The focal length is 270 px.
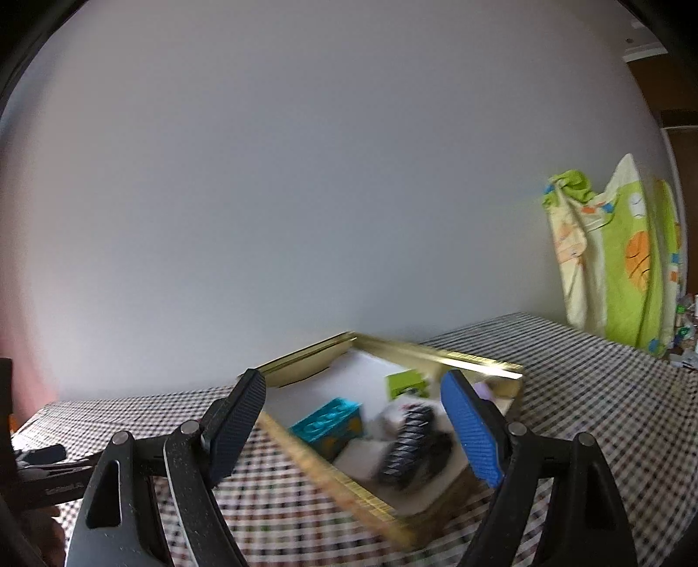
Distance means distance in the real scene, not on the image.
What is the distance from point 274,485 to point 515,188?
0.619m

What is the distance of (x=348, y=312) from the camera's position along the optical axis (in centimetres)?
42.2

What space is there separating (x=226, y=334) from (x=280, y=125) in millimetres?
332

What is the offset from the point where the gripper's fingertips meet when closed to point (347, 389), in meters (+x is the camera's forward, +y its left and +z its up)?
(0.200, 0.006, -0.076)

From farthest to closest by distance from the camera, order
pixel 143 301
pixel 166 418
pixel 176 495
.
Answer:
pixel 143 301 > pixel 166 418 > pixel 176 495

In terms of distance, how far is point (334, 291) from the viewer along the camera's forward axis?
0.410 metres

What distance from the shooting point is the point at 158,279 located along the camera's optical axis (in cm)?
33.9

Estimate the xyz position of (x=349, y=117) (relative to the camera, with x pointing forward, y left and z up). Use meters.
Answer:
(0.357, 0.003, 0.291)

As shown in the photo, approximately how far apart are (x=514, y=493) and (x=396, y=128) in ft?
1.552

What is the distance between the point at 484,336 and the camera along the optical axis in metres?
0.422

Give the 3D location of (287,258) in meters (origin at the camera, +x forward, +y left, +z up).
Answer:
(0.383, 0.093, 0.061)

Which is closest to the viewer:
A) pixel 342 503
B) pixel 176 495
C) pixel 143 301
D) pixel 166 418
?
pixel 176 495

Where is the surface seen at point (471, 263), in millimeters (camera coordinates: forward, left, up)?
(456, -222, 68)

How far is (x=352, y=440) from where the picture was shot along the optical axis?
20.6 centimetres

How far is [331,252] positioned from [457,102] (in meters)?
0.389

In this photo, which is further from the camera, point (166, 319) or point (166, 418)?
point (166, 319)

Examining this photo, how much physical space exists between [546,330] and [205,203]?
0.591 m

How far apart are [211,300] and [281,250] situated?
132 millimetres

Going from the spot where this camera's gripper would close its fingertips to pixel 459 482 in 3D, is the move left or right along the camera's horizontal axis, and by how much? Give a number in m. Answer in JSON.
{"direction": "right", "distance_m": 0.064}

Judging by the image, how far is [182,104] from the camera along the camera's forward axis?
286 millimetres

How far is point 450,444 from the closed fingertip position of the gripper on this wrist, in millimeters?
121

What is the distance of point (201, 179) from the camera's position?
325 millimetres

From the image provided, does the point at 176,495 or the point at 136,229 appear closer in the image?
the point at 176,495

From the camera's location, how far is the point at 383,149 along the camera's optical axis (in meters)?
0.382

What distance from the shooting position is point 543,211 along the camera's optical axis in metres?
0.467

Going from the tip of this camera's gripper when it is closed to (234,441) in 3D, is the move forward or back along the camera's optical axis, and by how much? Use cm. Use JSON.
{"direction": "back", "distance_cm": 5.6}

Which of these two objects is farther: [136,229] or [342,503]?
[136,229]
